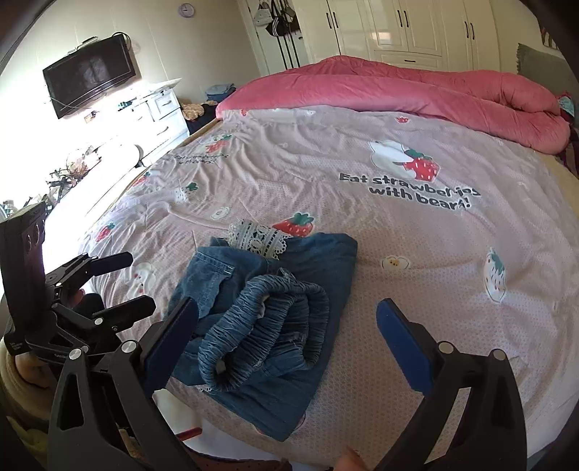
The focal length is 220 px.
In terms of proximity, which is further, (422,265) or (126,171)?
(126,171)

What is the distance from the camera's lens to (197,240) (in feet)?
1.160

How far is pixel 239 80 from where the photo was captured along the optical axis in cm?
247.6

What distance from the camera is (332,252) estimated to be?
0.773 ft

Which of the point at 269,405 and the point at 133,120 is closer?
the point at 269,405

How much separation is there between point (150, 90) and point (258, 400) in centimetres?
191.6

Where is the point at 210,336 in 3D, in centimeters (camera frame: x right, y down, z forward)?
(-5.9, 7.5, 15.2)

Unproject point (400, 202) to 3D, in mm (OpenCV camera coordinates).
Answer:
(173, -55, 305)

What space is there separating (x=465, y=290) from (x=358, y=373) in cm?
14.6

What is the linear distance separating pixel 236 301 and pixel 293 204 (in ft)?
0.720

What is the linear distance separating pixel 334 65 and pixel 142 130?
4.578 feet

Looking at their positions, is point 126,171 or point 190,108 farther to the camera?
point 190,108

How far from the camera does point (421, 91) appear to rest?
473 mm

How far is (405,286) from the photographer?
211mm

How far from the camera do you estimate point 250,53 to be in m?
2.490

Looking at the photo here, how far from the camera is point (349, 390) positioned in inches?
6.24

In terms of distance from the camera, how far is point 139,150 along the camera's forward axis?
4.119 feet

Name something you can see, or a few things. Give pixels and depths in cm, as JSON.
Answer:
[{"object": "white dresser", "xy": [159, 112], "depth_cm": 129.8}, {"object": "elastic waistband", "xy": [267, 326], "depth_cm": 16.6}]
